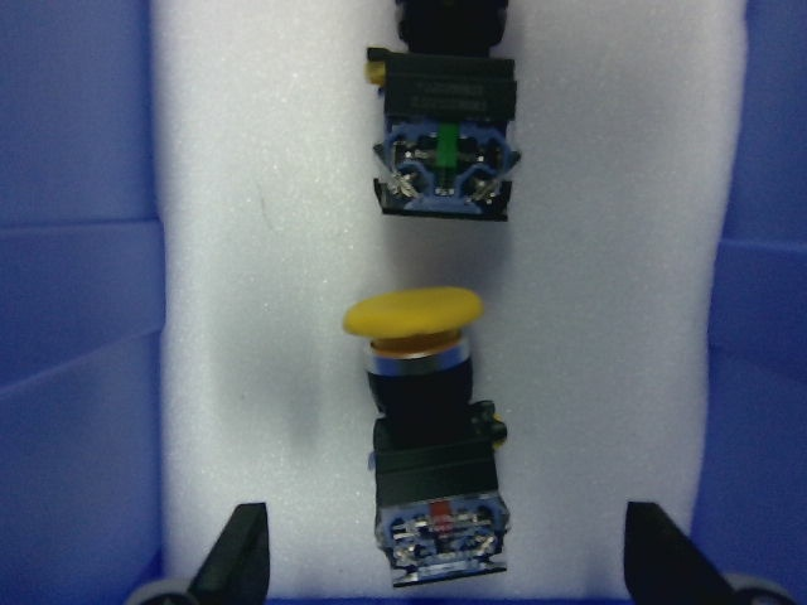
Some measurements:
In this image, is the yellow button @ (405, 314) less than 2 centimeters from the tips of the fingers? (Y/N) N
